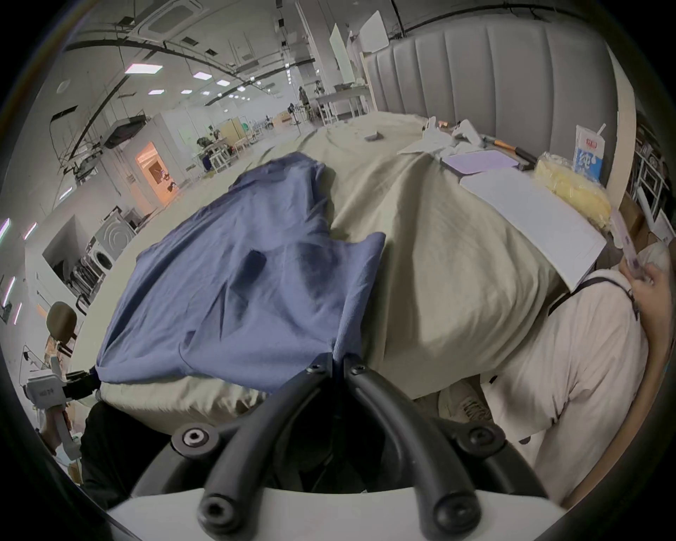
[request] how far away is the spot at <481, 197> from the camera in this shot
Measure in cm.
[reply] 20.8 cm.
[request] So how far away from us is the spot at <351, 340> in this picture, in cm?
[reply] 11.1 cm.
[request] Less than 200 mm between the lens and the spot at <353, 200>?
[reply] No.
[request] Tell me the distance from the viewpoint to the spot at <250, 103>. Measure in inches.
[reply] 175.4 in.
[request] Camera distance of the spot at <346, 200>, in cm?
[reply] 27.9 cm.
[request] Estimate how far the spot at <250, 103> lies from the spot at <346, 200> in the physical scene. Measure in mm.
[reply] 7220 mm.
